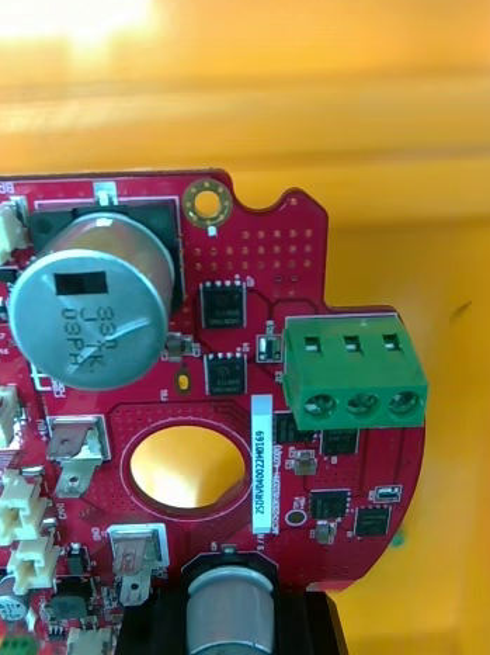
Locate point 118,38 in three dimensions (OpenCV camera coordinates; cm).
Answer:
(-4.0, -9.1, 17.6)

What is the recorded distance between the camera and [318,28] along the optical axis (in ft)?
0.585

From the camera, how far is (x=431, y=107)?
175mm

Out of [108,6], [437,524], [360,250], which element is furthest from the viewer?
[437,524]

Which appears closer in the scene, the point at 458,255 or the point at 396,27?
the point at 396,27

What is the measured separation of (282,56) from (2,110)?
0.298ft

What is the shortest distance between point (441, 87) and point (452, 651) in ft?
0.898

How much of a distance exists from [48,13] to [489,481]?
0.246 metres

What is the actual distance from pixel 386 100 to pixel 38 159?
0.113m

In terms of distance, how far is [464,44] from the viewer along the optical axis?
0.599 ft

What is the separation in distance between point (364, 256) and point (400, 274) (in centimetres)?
1.6

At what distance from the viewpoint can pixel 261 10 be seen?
0.575 feet

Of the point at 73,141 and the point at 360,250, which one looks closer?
the point at 73,141

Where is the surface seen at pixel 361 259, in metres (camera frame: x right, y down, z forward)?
(0.043, -0.025, 0.205)

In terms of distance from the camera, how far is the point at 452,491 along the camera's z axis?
24.9 cm

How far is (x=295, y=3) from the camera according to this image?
0.175 meters

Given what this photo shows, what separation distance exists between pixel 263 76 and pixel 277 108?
0.016 meters

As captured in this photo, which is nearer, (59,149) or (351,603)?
(59,149)

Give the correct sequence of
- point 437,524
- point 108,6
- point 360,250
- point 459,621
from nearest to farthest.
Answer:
point 108,6
point 360,250
point 437,524
point 459,621

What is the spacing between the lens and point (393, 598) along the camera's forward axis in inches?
10.68

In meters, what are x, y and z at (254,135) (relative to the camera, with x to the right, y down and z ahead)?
(0.003, -0.061, 0.177)

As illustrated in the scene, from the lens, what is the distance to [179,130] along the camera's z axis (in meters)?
0.176

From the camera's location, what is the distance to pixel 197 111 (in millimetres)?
175
